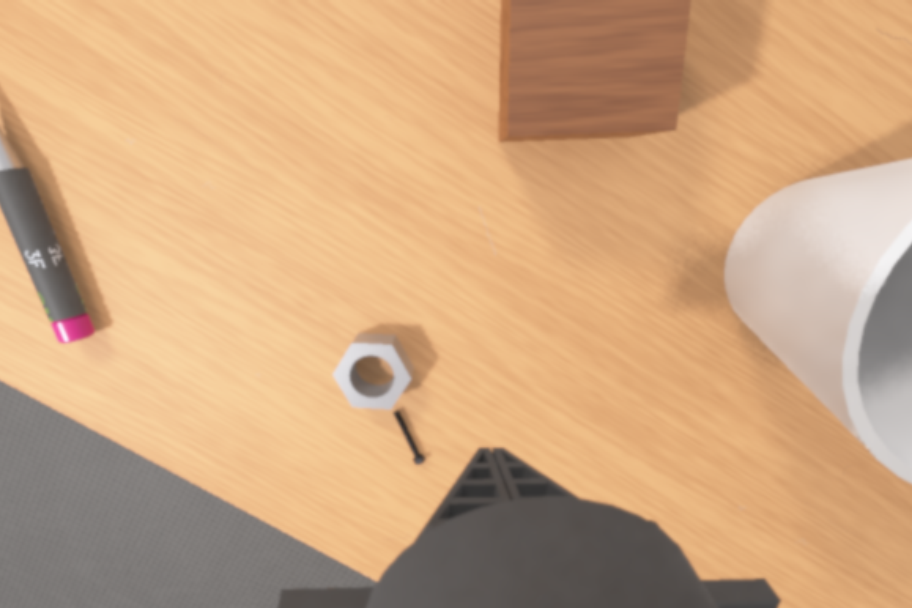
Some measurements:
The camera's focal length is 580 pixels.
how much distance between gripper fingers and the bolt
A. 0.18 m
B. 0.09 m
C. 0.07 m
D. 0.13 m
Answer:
B
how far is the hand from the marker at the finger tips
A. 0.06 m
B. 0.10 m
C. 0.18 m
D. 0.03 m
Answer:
C
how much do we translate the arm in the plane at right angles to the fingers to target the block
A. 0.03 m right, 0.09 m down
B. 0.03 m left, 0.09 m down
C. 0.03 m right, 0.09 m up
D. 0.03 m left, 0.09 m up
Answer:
C
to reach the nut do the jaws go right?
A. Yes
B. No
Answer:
B
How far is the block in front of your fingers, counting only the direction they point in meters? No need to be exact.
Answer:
0.05 m
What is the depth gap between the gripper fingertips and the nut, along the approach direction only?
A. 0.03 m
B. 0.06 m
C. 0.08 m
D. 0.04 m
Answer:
C
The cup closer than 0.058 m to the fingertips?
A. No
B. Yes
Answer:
A
